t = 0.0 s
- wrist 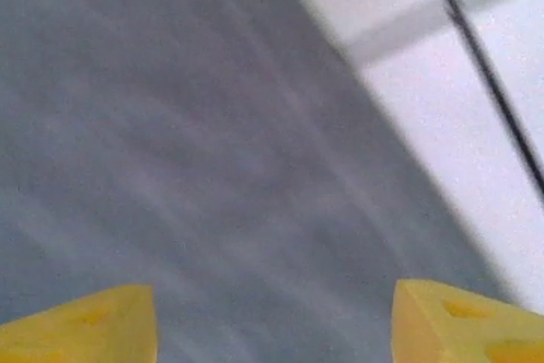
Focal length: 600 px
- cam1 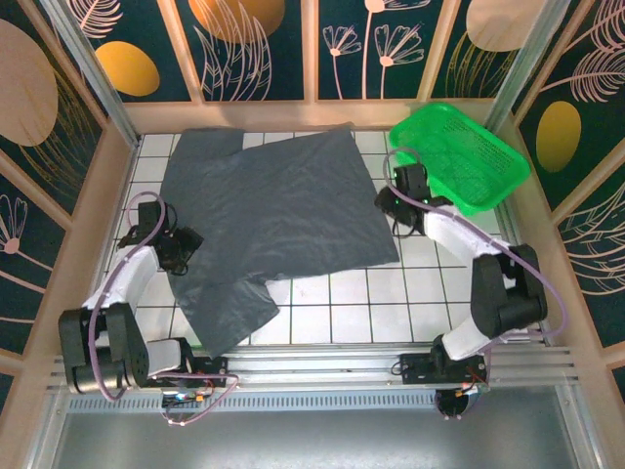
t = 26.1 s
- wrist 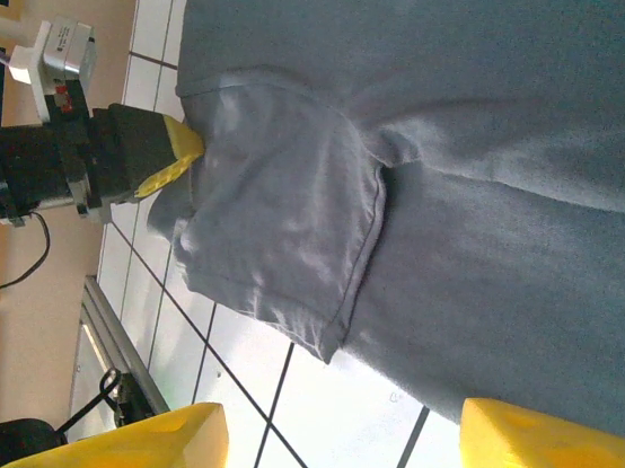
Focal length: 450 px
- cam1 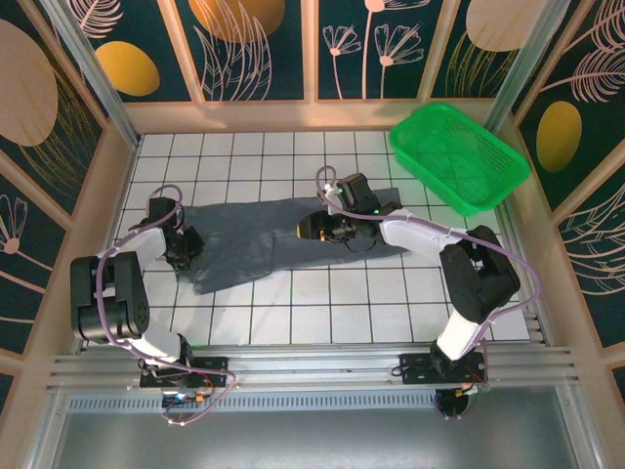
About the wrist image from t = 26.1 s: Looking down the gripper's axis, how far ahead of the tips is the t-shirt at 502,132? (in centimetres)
10.1 centimeters forward.
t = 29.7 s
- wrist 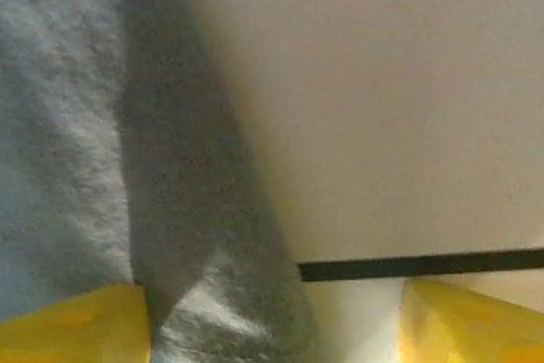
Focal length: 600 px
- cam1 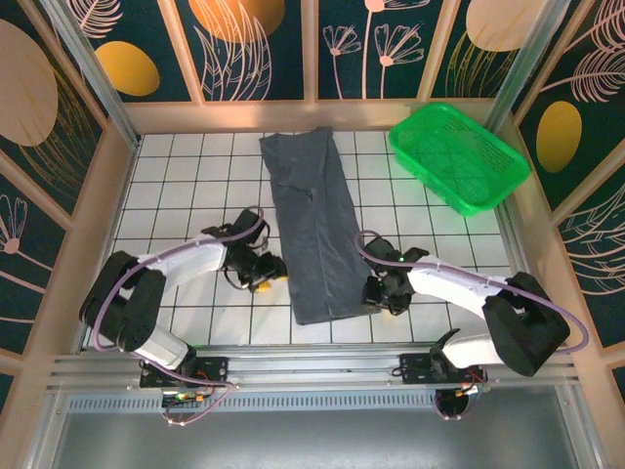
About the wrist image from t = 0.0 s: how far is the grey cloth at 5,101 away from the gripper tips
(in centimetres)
About 20.7 centimeters straight-line.
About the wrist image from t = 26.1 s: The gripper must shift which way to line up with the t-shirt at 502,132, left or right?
Going by the photo, right.
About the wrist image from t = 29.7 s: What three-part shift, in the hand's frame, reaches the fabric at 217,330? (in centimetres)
0.9 centimeters to the left, 0.7 centimeters down and 0.2 centimeters forward in the hand's frame.
